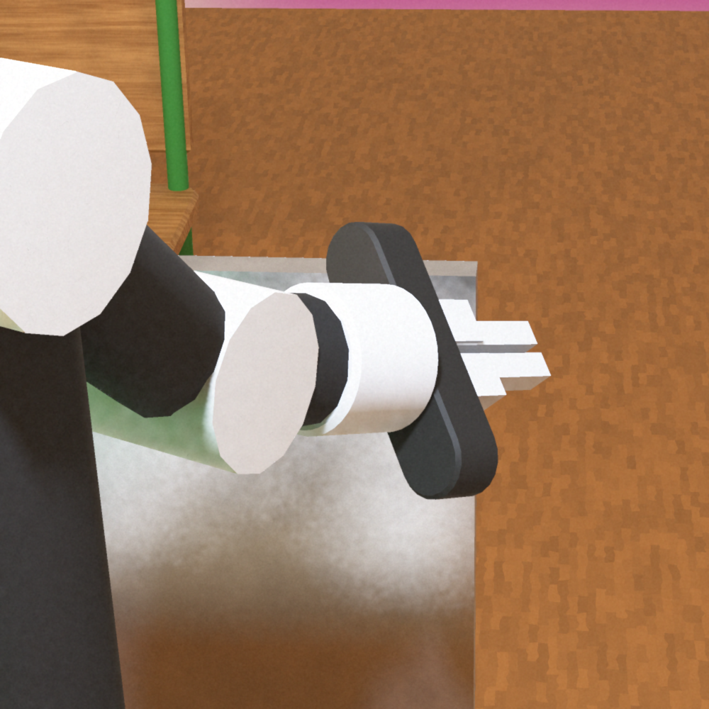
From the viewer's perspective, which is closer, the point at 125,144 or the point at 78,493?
the point at 125,144

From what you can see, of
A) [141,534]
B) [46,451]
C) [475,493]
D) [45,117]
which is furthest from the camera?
[141,534]

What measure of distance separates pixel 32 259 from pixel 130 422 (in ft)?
0.84

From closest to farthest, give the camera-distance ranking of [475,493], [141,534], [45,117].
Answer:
1. [45,117]
2. [475,493]
3. [141,534]

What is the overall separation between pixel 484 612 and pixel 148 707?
1347 mm

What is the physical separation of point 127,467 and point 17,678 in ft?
1.39

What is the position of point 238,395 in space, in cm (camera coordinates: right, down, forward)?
(-4.8, 1.7, 79.5)

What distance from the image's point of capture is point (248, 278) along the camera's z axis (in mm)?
1006

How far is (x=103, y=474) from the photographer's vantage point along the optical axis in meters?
1.07

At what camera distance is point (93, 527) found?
64.2 centimetres

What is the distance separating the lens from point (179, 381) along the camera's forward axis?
75.7cm

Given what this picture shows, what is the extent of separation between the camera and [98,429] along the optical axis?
0.84 metres

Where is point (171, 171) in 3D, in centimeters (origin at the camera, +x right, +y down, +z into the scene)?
(-24.2, -24.3, 253.2)

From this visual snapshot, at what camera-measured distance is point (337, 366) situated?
0.85 meters

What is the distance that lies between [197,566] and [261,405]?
29.7 cm

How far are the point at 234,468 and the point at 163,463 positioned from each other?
0.26 metres

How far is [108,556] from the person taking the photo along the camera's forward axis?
109.1cm

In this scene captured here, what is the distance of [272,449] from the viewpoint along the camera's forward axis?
82.8 cm

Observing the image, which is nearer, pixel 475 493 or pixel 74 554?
pixel 74 554

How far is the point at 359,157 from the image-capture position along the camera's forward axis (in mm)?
3995

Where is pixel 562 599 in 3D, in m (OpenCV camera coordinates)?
(0.269, 0.317, 2.468)

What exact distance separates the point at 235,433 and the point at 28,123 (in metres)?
0.27
